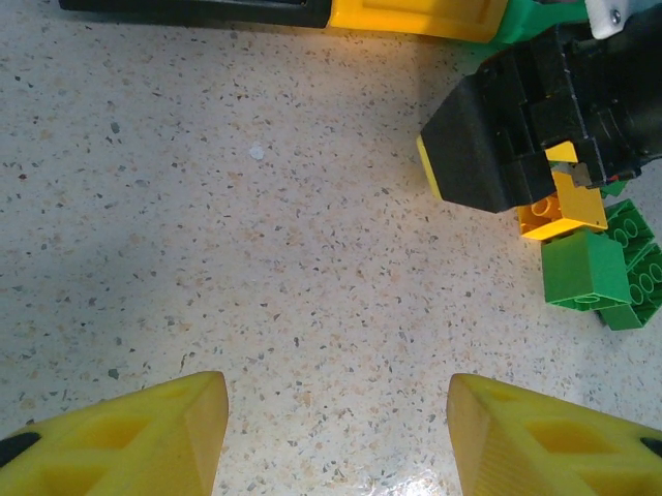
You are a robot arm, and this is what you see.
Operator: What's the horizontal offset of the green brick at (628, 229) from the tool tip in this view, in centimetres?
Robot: 20.0 right
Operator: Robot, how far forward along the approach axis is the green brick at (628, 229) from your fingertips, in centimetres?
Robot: 18.6
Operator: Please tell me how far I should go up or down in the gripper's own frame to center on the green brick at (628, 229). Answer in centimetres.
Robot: 4.1 down
